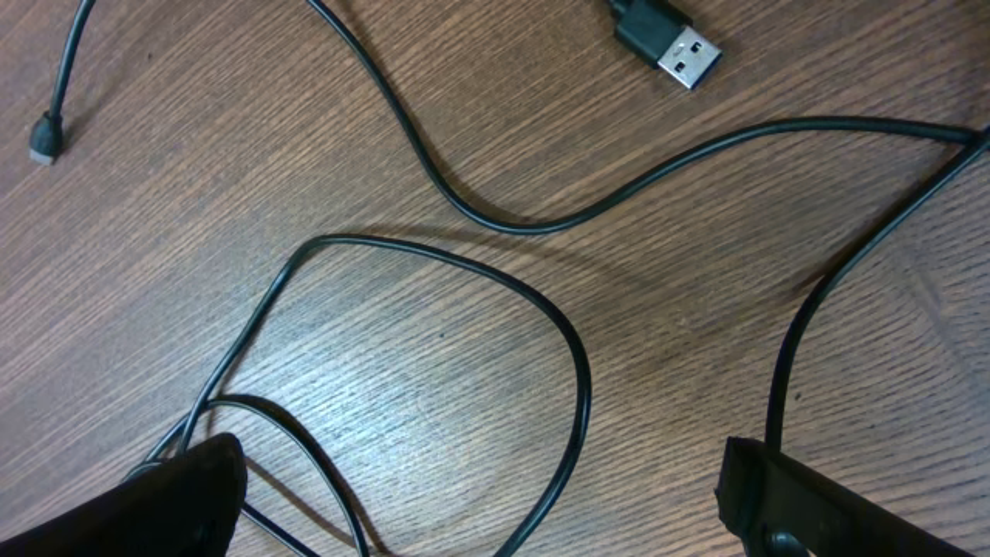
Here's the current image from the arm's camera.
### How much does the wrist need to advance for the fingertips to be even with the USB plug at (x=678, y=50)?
around 0.084 meters

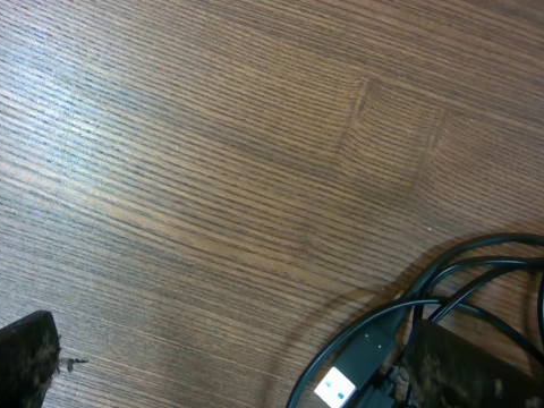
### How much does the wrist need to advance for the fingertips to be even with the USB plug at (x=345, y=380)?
around 0.032 meters

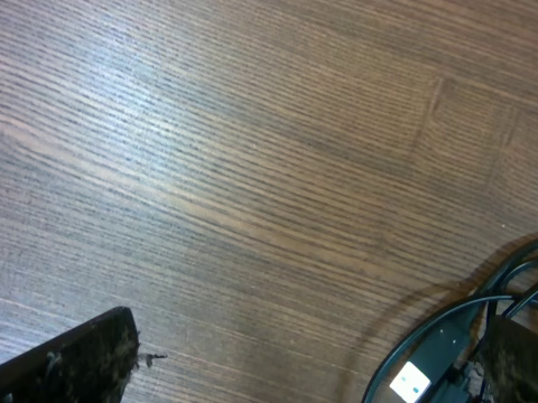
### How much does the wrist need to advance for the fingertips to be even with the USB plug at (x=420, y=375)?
around 0.032 meters

